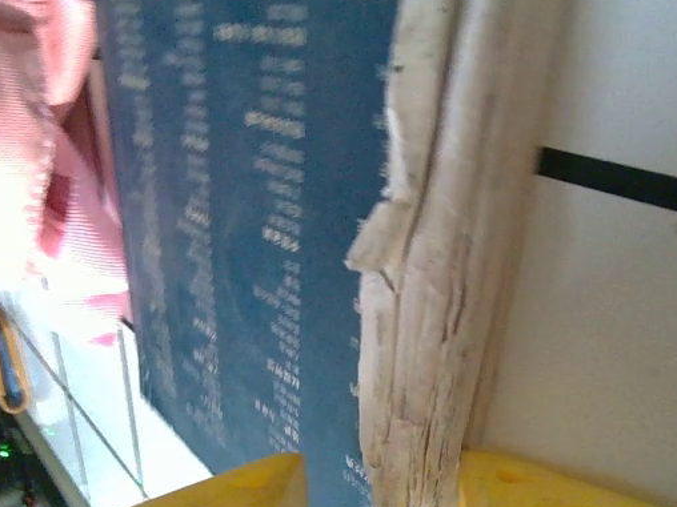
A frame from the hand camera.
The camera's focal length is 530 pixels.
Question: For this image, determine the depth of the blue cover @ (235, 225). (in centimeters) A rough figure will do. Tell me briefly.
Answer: The camera sees the blue cover @ (235, 225) at a depth of 12 centimeters.

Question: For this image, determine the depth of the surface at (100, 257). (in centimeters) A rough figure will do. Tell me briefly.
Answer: The camera sees the surface at (100, 257) at a depth of 19 centimeters.

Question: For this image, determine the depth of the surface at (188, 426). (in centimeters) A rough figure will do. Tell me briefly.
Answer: The camera sees the surface at (188, 426) at a depth of 17 centimeters.

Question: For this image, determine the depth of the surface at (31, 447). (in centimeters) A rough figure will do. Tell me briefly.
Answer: The camera sees the surface at (31, 447) at a depth of 47 centimeters.

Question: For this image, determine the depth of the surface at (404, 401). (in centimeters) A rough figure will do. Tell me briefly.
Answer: The camera sees the surface at (404, 401) at a depth of 8 centimeters.

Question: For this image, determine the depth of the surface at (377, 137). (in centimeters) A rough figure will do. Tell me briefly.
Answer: The camera sees the surface at (377, 137) at a depth of 8 centimeters.

